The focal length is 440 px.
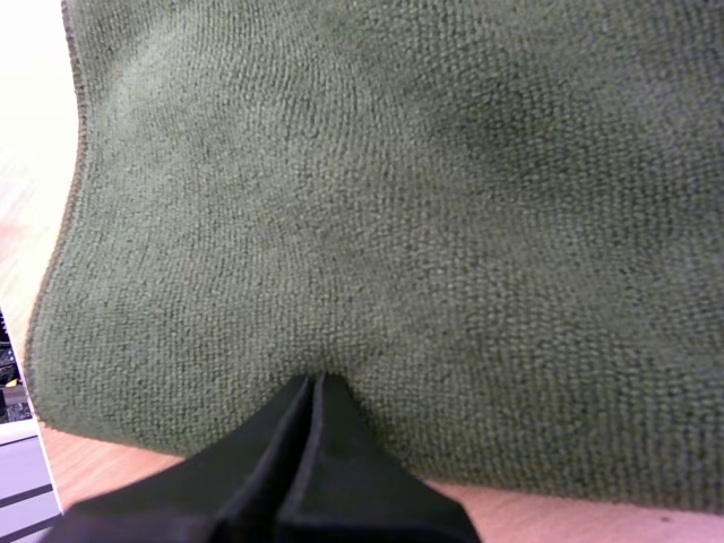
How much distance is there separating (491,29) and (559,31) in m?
0.016

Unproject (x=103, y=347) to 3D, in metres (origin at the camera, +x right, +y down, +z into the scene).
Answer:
(-0.081, 0.022, 0.134)

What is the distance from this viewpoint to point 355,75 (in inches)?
4.74

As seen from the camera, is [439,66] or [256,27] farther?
[256,27]

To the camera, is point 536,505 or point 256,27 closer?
point 536,505

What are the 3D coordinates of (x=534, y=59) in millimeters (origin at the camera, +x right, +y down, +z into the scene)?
(40, -51, 104)

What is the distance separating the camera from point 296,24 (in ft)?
0.426

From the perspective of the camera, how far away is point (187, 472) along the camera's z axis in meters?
0.061

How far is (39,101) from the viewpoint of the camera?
206mm

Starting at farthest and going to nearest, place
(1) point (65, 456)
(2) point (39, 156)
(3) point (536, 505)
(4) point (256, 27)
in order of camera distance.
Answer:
(2) point (39, 156) → (1) point (65, 456) → (4) point (256, 27) → (3) point (536, 505)

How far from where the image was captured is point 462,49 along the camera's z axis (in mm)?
108

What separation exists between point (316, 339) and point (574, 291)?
62 millimetres

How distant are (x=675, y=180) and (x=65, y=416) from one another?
0.176m

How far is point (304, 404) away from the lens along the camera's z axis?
9.6 centimetres

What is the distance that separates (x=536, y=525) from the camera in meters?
0.109

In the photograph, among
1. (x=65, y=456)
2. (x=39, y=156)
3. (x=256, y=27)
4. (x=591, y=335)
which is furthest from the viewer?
(x=39, y=156)

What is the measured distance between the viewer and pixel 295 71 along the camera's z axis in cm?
12.7

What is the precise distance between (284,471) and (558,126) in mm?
93

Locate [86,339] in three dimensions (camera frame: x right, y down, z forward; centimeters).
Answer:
(-8.8, 2.0, 13.6)

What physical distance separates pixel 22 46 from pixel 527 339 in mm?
269

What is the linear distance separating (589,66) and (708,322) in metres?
0.062

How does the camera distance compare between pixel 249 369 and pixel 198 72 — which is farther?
pixel 198 72

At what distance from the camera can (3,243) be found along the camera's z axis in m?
0.205
